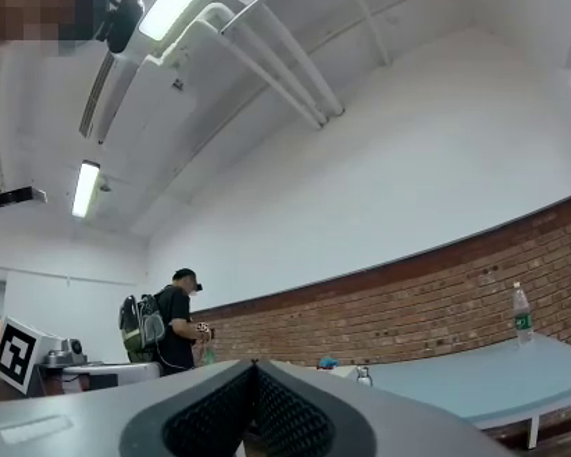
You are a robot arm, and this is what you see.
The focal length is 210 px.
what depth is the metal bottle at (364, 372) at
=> approximately 0.75 m
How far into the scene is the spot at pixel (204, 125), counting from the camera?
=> approximately 2.14 m
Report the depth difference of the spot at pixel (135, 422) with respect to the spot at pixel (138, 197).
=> approximately -2.77 m
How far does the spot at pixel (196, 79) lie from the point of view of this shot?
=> approximately 1.70 m
